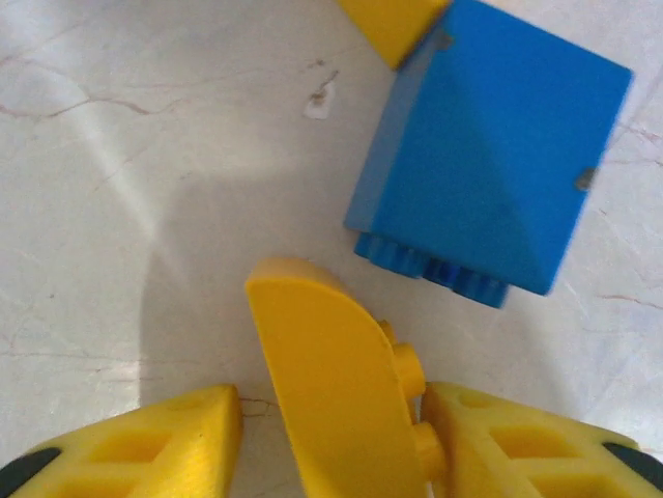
(1) What depth would a depth sensor at the camera report for the point at (496, 161) in inches? Tell me briefly.
Solution: About 2.4 inches.
(2) Let me know the depth of the point at (147, 169). [inches] Tell me briefly.
Solution: About 3.4 inches from the camera.
(3) Distance of the yellow curved brick at (326, 375) from the lens in inches? Tell me briefly. Don't guess: give 'None' if it isn't shown.
Solution: That's 2.6 inches.
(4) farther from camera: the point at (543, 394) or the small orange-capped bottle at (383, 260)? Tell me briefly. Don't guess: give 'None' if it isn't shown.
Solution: None
(5) Find a blue brick. Give the pixel, then the depth in inches. Don't guess: give 'None' if it isn't shown.
Solution: (487, 167), 2.4 inches
